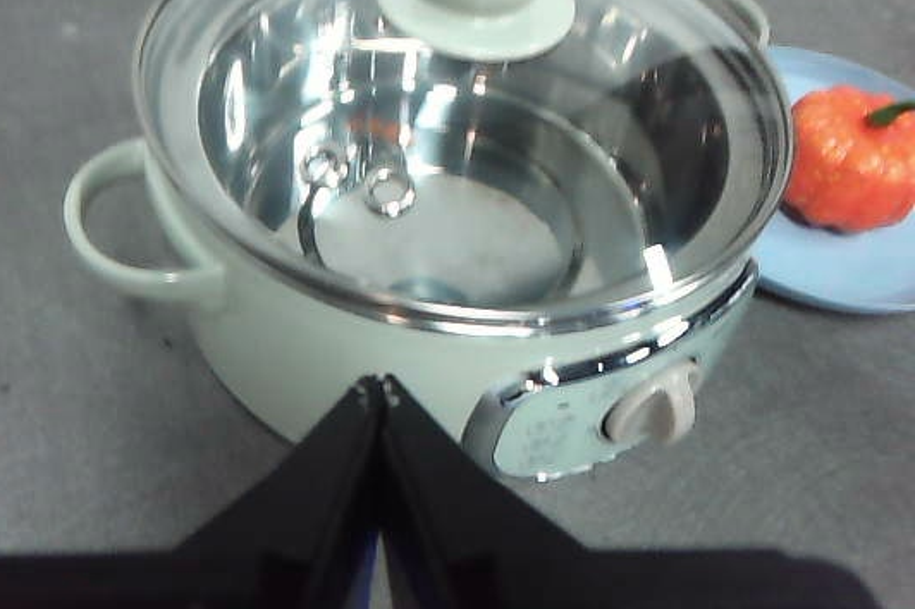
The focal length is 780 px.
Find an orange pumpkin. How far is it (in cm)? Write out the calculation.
Pixel: (852, 183)
Edge pixels: (849, 86), (849, 231)
Size in the image = 231 - 86 = 145 px
Actual size ≈ 7.8 cm
Depth = focal length · actual size / size in the image = 780 · 7.8 / 145 = 42.0 cm
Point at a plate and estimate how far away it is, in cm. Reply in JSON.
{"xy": [843, 272], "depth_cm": 41.0}
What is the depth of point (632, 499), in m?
0.337
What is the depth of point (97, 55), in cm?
50.1
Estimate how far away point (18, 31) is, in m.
0.514
